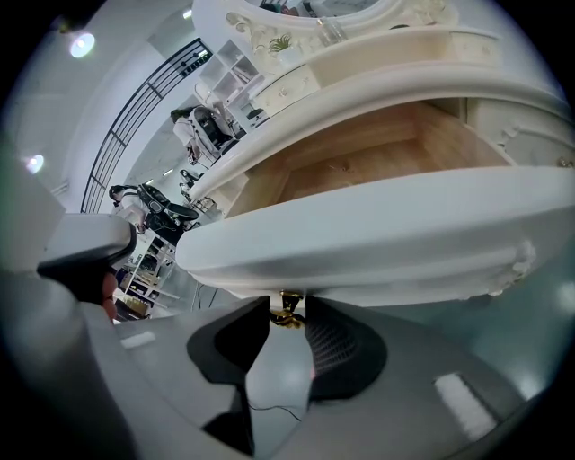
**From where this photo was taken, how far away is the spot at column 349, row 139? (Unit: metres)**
Around 0.22 meters

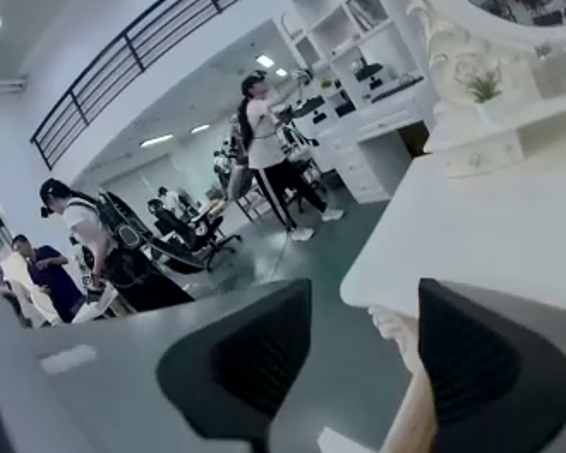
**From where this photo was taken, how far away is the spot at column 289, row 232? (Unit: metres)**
Around 2.99 meters

